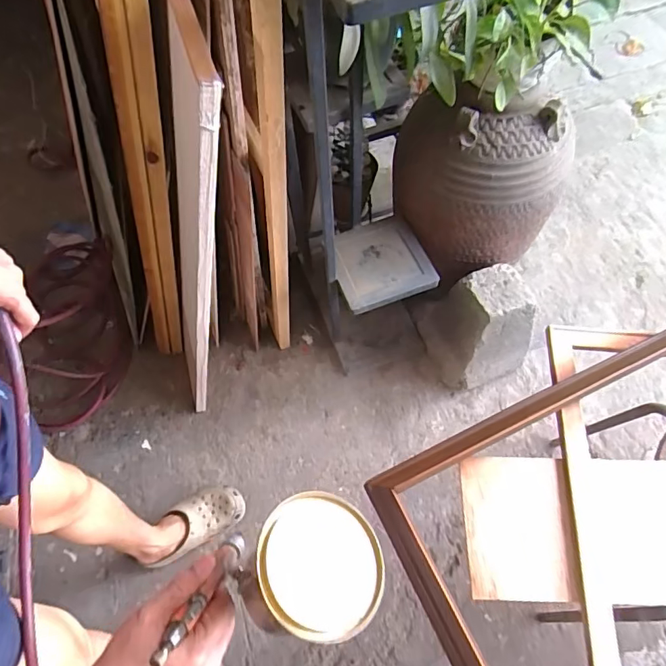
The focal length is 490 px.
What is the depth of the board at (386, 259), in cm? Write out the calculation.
Edge pixels: (335, 279), (422, 248)
Actual span ~ 20.4 cm
Span in the image = sqrt((422 - 335)**2 + (279 - 248)**2) = 92 px
Distance = focal length * actual span / span in the image = 490 * 20.4 / 92 = 108.7 cm
